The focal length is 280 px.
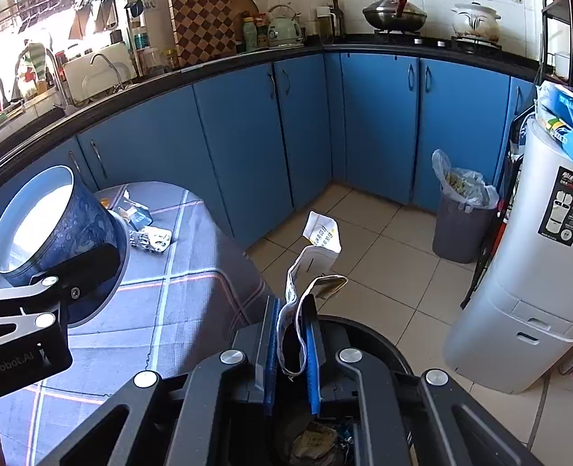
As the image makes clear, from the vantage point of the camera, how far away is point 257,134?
1.00 m

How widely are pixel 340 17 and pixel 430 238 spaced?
4.538ft

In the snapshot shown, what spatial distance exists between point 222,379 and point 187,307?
0.22 m

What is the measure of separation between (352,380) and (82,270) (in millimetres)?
115

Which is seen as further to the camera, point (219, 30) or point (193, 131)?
point (219, 30)

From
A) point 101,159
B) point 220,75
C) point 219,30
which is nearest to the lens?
point 101,159

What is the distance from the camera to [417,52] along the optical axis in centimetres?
84.3

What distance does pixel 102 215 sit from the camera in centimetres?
12.8

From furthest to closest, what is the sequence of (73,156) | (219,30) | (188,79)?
1. (219,30)
2. (188,79)
3. (73,156)

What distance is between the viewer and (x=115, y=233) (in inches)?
5.42

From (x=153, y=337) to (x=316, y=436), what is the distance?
329mm

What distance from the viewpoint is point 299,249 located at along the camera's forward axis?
3.952ft

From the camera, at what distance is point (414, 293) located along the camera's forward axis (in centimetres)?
94.2

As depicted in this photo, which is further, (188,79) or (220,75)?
(220,75)

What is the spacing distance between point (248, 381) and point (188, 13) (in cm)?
136.3

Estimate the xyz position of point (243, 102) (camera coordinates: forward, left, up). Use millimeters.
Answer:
(896, 151, 457)

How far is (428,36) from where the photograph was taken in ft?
3.63

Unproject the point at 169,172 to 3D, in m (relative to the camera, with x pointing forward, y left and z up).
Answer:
(0.780, 0.355, 0.183)

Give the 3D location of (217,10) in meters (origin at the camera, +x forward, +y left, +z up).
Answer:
(0.968, 0.329, 1.038)

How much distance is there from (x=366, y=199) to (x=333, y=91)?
0.58 metres

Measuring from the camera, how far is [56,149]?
486 mm

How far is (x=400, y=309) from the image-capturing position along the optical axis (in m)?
0.90
